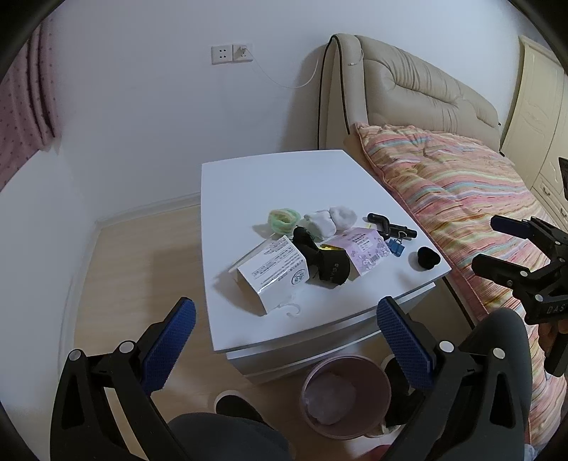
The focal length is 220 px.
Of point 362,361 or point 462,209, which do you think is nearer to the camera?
point 362,361

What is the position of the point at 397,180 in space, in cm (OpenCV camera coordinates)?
(34.6, -18.7, 60.0)

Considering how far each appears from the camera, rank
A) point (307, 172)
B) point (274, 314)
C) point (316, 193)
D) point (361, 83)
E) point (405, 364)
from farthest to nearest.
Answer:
point (361, 83), point (307, 172), point (316, 193), point (274, 314), point (405, 364)

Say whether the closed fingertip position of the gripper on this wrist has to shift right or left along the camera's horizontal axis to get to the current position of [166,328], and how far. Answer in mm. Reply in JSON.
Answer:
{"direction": "left", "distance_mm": 50}

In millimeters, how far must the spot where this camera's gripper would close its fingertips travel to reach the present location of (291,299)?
109

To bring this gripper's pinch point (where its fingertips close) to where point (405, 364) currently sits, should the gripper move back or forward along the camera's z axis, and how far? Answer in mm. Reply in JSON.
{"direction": "back", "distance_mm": 61}

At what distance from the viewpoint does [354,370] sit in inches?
18.69

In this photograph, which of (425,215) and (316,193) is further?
(425,215)

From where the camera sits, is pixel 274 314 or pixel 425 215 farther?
pixel 425 215

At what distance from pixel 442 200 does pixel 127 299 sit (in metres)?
1.163

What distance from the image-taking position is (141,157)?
2.667ft

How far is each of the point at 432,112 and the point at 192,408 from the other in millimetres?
1498

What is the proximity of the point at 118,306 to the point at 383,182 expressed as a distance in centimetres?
110.9

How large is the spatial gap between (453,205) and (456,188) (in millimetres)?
85

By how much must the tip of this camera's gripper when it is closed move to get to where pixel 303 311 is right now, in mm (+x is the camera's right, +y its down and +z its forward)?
(19, 42, 95)

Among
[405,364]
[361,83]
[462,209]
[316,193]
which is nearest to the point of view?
[405,364]

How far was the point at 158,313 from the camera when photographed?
2.226 ft

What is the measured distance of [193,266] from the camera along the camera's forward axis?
0.832 m

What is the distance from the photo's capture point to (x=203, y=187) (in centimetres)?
37.3

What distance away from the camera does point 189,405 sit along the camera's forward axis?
1.570 feet

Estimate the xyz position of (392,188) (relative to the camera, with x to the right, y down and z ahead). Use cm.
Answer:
(33.2, -16.1, 61.0)

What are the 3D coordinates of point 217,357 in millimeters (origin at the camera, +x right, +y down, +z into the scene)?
(-220, 376, 598)

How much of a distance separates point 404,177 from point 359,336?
0.488 m

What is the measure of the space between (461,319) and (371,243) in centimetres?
40.9

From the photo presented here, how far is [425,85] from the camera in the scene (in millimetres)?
667

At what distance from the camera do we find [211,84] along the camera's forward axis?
0.699m

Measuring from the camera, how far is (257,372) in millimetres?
353
